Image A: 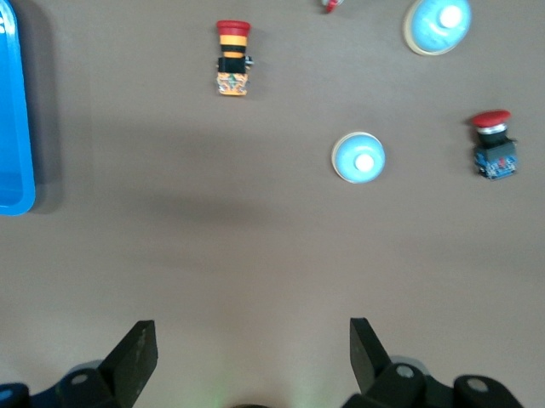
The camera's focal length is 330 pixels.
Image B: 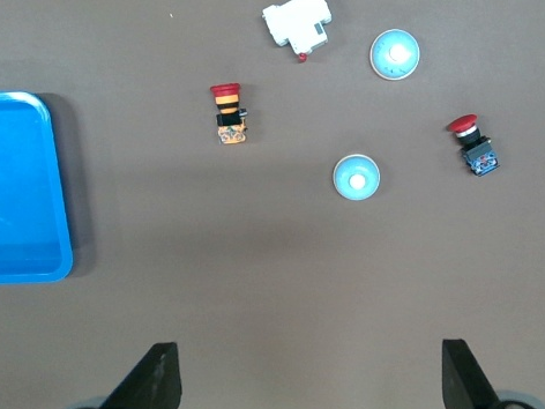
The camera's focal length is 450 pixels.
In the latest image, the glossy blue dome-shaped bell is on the right.
